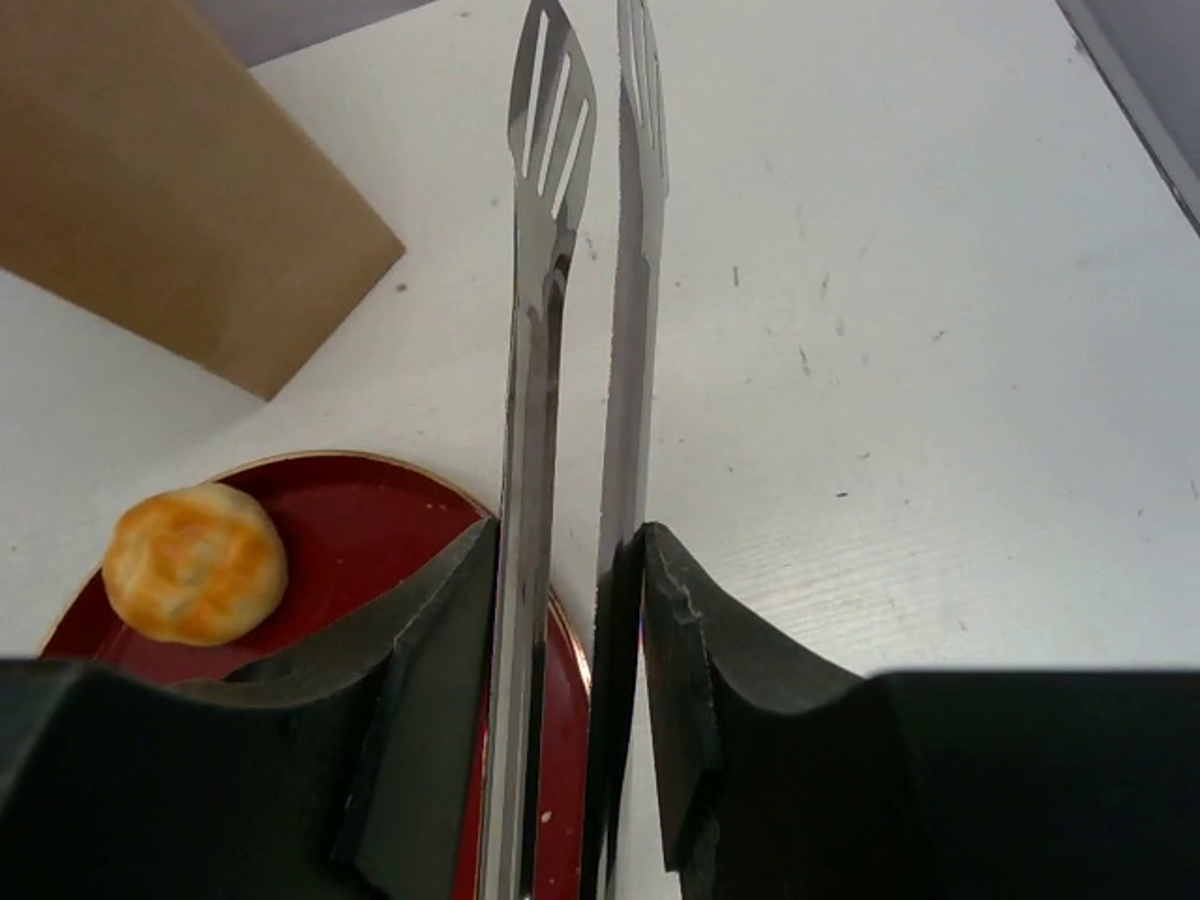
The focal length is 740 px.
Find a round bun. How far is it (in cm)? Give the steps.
Position in the image: (194, 572)
Edge pixels: (174, 491), (213, 644)
Apparent size = sqrt((213 - 174)^2 + (644 - 491)^2) = 158 px
Actual size: about 7.3 cm
Distance from the camera = focal length * actual size / apparent size = 740 * 7.3 / 158 = 34.2 cm
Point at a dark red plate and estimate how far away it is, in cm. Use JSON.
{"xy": [364, 520], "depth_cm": 37.6}
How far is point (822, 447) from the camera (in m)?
0.341
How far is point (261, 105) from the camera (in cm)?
31.6
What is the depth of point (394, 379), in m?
0.403
